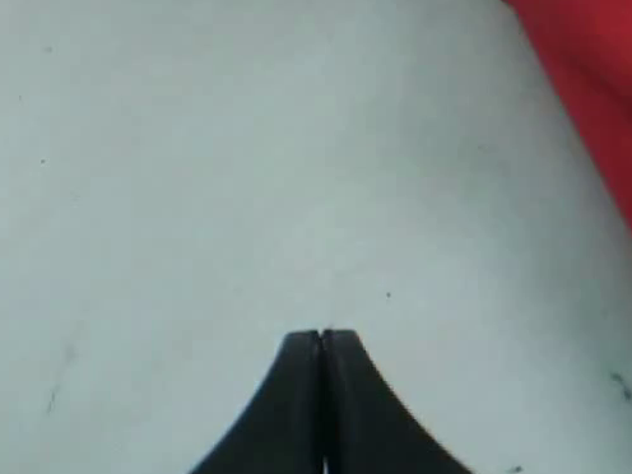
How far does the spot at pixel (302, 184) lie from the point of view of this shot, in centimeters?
approximately 21.8cm
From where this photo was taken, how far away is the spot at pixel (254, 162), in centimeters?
approximately 22.6cm
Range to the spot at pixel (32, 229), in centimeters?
approximately 27.6cm
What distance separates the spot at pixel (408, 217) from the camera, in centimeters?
approximately 20.1cm
